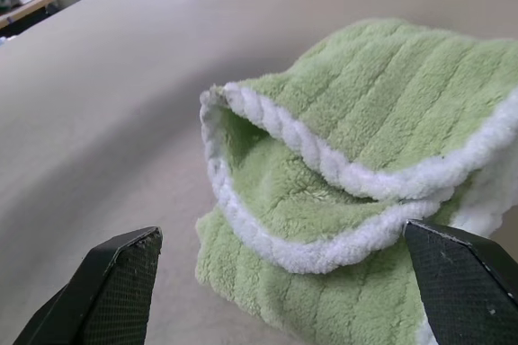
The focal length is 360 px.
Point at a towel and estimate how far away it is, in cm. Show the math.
Position in the image: (397, 121)
Endpoints: (208, 171), (501, 215)
Size in the image = √((501 - 208)² + (215 - 171)²) = 296 px
Real size ≈ 10.7 cm
Depth = focal length × real size / size in the image = 360 × 10.7 / 296 = 13.0 cm
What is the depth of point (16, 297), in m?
0.202
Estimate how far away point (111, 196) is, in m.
0.239
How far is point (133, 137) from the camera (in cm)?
28.0
